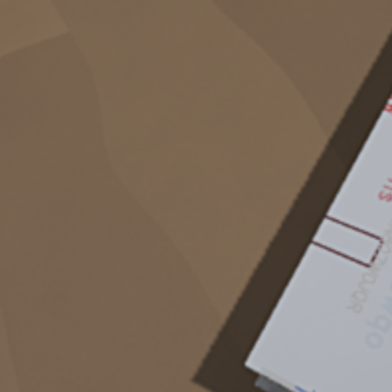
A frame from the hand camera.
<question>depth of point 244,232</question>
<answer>~138 millimetres</answer>
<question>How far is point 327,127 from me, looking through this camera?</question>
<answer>~146 millimetres</answer>
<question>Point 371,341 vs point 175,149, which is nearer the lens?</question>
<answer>point 371,341</answer>
